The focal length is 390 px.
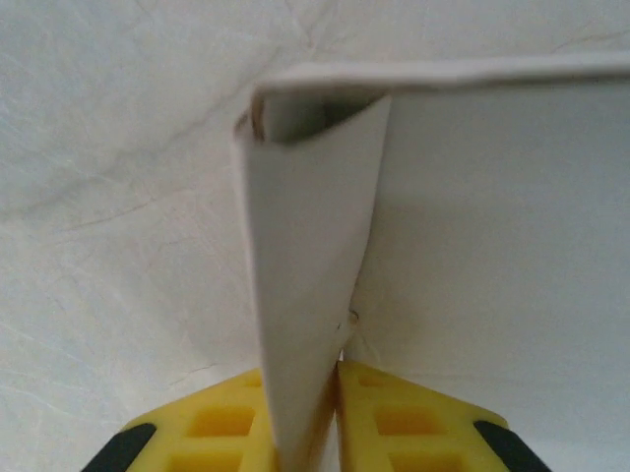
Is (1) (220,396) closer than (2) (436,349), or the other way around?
(1) (220,396)

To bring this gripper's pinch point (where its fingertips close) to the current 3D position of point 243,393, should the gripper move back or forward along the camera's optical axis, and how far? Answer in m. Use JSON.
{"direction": "back", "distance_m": 0.019}

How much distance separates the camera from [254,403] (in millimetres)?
71

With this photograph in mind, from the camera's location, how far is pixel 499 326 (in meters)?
0.117

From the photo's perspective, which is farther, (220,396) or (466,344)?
(466,344)

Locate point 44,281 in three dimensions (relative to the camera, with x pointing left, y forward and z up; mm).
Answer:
(87, 126, -15)

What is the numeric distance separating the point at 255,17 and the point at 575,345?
141 millimetres

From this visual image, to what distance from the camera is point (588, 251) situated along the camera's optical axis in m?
0.115

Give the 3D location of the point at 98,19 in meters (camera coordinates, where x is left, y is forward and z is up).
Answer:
(0.068, 0.123, 0.070)

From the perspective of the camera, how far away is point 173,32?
0.398 ft

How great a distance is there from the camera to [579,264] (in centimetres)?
11.5

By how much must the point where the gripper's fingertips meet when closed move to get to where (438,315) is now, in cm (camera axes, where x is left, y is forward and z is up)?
(-3.9, 2.5, 1.1)

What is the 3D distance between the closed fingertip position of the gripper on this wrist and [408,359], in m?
0.040

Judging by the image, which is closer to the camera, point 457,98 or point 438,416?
point 438,416

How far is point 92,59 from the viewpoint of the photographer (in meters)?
0.123

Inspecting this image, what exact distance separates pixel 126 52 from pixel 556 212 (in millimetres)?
143

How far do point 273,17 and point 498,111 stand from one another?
7.5 cm

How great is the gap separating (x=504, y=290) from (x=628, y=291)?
0.119 feet

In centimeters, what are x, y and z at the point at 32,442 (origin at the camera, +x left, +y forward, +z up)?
(9.2, 12.8, -6.8)

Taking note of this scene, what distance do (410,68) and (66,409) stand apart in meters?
0.156

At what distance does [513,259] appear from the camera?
0.116 m

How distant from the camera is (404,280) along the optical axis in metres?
0.119

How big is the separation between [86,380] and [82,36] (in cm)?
11.2

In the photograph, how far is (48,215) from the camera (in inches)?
4.94

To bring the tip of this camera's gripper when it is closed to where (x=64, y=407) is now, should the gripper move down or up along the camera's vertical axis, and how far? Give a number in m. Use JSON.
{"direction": "down", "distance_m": 0.021}
